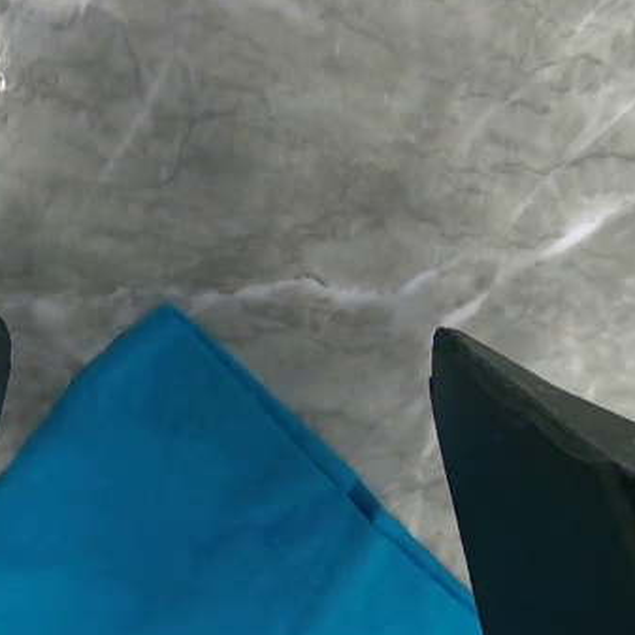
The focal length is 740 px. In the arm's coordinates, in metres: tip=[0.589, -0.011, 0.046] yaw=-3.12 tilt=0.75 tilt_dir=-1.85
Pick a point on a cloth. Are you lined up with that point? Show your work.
Cloth: pixel (176, 545)
Spot straight below the gripper: (194, 310)
Gap right in the image ≈ -0.005 m
Gap up in the image ≈ -0.061 m
Image right, in the arm's axes = (cos(yaw), sin(yaw)) = (cos(-3.12), sin(-3.12)) = (-1.000, -0.022)
Image up, in the arm's axes = (-sin(yaw), cos(yaw)) = (0.022, -1.000)
Move = gap right × image right + gap up × image up = -0.005 × (-1.000, -0.022) + (-0.061) × (0.022, -1.000) = (0.004, 0.061) m
Target = tip + move = (0.589, -0.011) + (0.004, 0.061) = (0.593, 0.050) m
Length of the move = √(0.004² + 0.061²) = 0.061 m
Lined up (within 0.02 m)? 0.061 ≥ 0.02, so no
